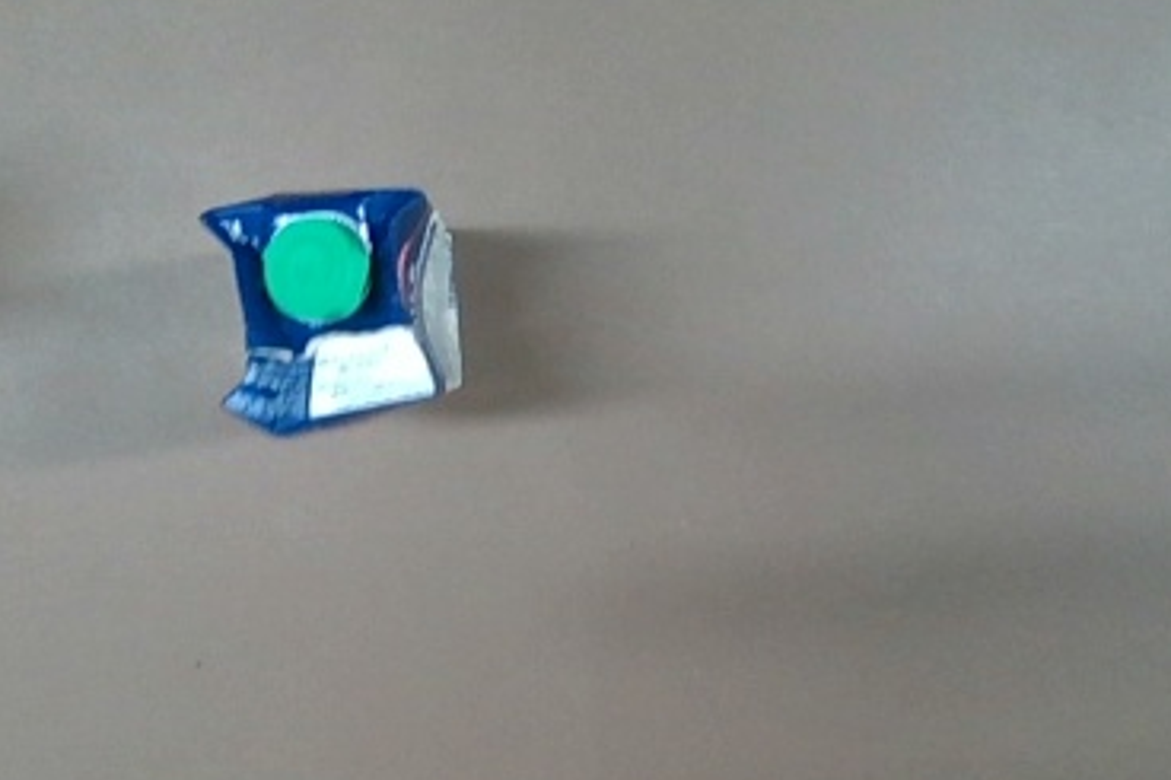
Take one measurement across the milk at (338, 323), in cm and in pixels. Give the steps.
True span ≈ 6.9 cm
Edge pixels: (323, 195), (350, 417)
Span in pixels = sqrt((350 - 323)^2 + (417 - 195)^2) = 224 px
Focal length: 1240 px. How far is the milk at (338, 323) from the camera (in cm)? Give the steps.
Depth = focal length * true span / span in pixels = 1240 * 6.9 / 224 = 38.2 cm
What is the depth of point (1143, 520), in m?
0.595
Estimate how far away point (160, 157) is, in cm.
55.8
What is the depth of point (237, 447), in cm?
58.0
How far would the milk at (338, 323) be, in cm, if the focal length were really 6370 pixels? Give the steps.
Depth = focal length * true span / span in pixels = 6370 * 6.9 / 224 = 196.2 cm
